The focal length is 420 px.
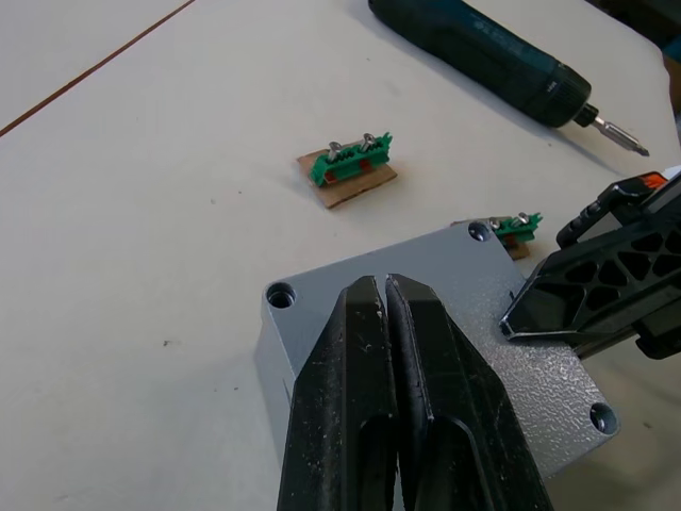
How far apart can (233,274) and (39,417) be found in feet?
0.251

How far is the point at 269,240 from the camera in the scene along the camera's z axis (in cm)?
18.3

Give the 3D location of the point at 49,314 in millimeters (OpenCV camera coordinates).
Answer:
(-97, 20, 137)

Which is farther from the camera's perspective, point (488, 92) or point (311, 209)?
point (488, 92)

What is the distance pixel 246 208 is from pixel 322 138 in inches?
2.53

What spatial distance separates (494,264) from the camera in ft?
0.432

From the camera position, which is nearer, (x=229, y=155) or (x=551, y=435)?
(x=551, y=435)

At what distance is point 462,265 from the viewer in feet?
0.428

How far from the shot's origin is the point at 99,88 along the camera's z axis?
189mm

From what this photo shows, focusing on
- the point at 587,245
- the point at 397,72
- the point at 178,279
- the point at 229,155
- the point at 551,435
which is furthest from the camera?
the point at 397,72

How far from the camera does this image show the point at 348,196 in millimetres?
208

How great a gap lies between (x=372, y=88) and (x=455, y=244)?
0.162 meters

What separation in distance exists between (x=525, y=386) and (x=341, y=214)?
0.119 meters

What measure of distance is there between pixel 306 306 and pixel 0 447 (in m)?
0.096

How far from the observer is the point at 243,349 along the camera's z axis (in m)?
0.154

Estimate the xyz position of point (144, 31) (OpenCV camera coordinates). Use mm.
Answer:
(-104, -117, 218)

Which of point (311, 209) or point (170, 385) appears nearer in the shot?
point (170, 385)

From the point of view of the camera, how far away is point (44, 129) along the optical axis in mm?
170

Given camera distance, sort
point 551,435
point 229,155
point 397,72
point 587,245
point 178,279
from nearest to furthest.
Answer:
1. point 551,435
2. point 587,245
3. point 178,279
4. point 229,155
5. point 397,72

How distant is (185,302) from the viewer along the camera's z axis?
0.155 metres

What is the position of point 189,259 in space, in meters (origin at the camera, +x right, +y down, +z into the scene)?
(-0.060, 0.002, 0.165)

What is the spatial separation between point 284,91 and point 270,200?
7.6cm

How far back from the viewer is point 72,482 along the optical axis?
0.387 feet
